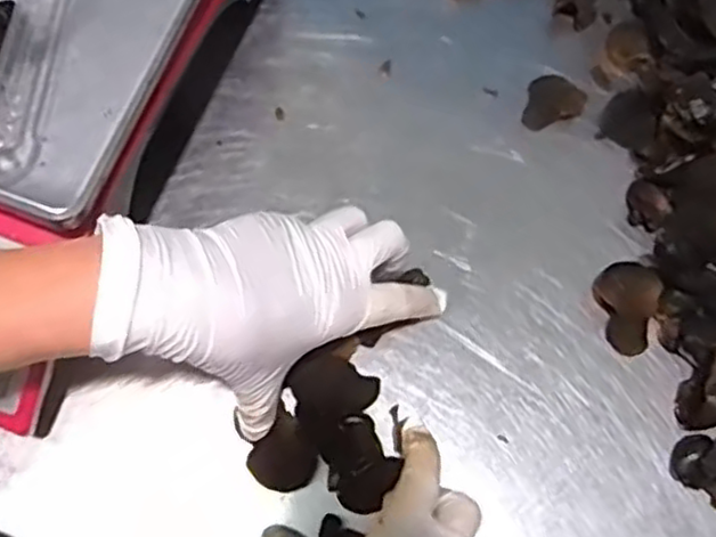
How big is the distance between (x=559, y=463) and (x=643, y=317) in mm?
91

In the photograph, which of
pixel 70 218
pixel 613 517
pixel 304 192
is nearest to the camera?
pixel 70 218

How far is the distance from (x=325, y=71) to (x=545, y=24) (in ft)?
0.49

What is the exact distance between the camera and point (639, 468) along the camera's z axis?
0.41 m

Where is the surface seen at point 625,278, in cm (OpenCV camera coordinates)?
(14.5, 0.5, 43.5)

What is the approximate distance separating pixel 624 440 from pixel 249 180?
249 millimetres

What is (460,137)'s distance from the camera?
18.68 inches

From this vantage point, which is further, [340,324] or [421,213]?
[421,213]

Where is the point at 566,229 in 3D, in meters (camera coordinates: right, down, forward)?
(0.119, -0.022, 0.459)

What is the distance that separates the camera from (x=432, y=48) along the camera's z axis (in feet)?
1.63

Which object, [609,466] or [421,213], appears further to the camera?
[421,213]

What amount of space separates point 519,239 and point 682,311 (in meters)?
0.09

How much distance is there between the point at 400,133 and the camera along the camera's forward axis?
1.552ft

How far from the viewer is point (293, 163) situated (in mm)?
462

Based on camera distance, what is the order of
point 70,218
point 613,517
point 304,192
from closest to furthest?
point 70,218 < point 613,517 < point 304,192

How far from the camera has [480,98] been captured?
0.48 metres

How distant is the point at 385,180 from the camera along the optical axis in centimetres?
46.1

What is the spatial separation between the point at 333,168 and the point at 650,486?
0.792 ft

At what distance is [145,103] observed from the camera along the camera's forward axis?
0.36 m

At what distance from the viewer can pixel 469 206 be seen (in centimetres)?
46.1

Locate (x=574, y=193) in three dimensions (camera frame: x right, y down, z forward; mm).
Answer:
(126, -44, 468)

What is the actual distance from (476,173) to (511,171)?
0.02 metres

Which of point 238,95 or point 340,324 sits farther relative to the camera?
point 238,95
